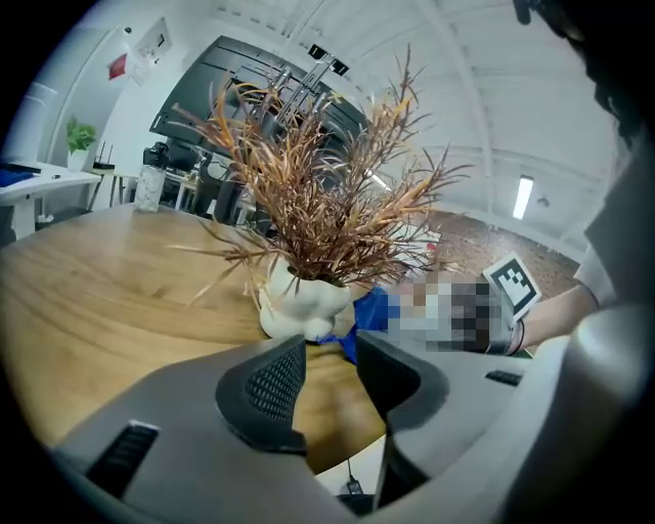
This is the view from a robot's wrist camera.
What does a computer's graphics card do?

It processes and produces the images that are shown on a computer's display.

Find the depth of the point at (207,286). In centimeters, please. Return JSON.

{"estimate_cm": 17.7}

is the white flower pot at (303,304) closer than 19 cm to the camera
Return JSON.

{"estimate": true}

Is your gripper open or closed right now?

It's open

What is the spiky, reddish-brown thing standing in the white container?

A dried or artificial plant

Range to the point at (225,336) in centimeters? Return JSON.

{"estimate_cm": 12.8}

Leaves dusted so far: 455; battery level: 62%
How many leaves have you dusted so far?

I've dusted 455 leaves so far.

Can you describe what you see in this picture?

A dried, reddish-brown plant in a white pot sits on a round wooden table in front of my gripper, with a person's arm at the right and a bright room with a large dark screen behind.

